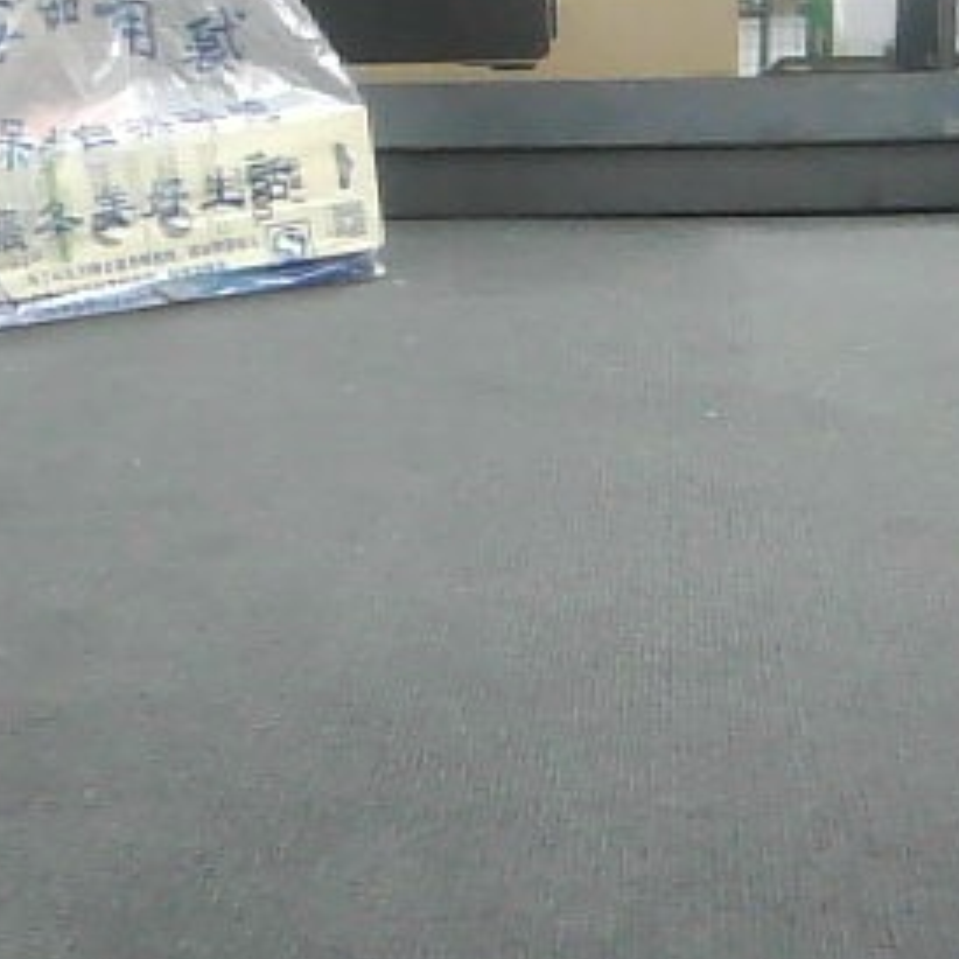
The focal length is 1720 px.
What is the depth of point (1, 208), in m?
0.802
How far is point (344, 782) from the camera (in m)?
0.397
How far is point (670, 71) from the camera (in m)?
1.033
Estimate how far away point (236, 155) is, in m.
0.845
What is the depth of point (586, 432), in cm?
65.8
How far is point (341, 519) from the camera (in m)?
0.560
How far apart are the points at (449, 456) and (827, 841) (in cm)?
30.2
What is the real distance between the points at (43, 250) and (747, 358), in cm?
34.6
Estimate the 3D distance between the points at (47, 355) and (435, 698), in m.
0.435
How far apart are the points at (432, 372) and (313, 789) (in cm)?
37.2
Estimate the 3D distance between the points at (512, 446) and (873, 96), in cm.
47.8
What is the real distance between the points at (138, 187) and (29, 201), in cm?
5.0
